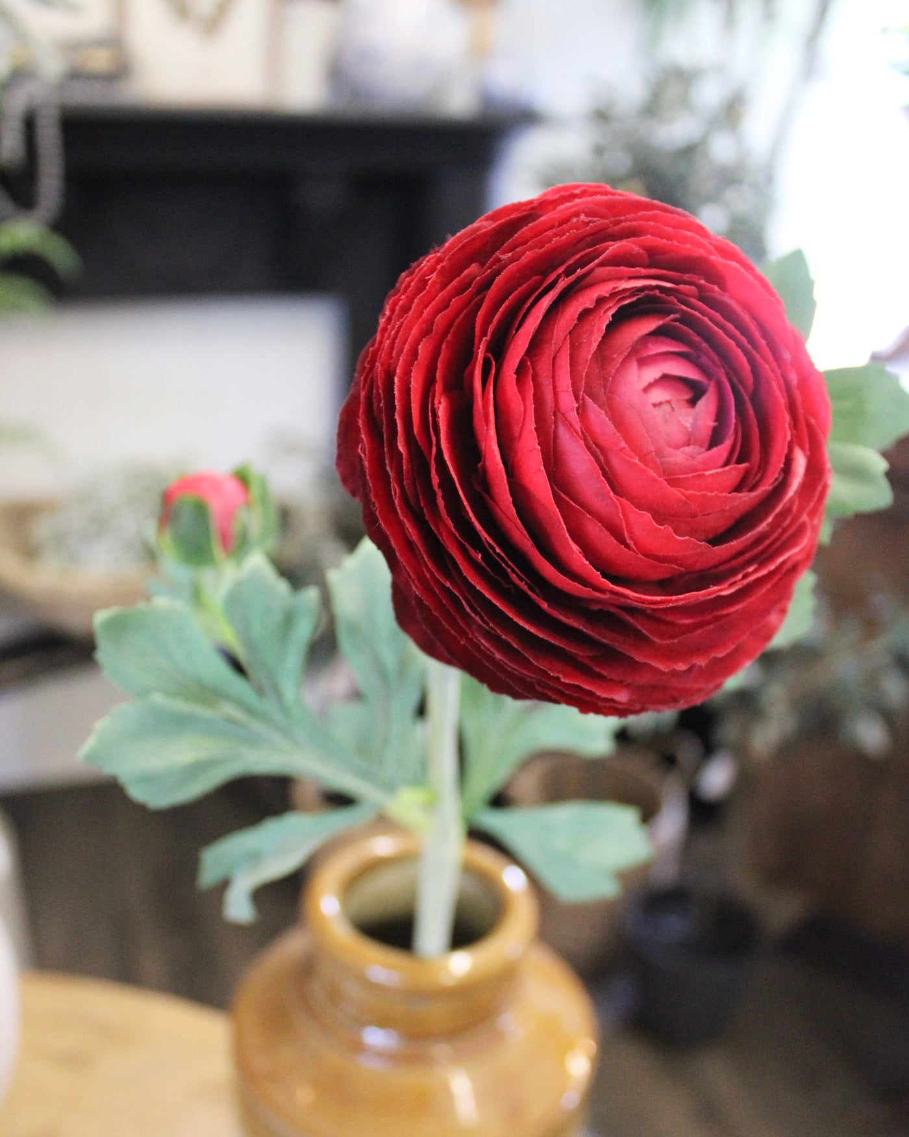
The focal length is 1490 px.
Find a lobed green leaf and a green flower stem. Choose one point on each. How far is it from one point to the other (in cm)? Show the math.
Lobed green leaf: pixel (377, 671), depth ≈ 35.4 cm
Green flower stem: pixel (443, 817), depth ≈ 33.7 cm
Offset across the image ≈ 3.5 cm
Depth offset = 35.4 − 33.7 = 1.7 cm
Distance = √(offset across the image² + depth offset²) = √(3.5² + 1.7²) = 3.9 cm
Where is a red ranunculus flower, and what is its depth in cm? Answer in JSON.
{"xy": [587, 454], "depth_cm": 25.6}
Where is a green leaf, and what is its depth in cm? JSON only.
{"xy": [204, 717], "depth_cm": 33.0}
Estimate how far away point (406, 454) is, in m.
0.255
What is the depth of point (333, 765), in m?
0.349
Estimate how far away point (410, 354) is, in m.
0.260
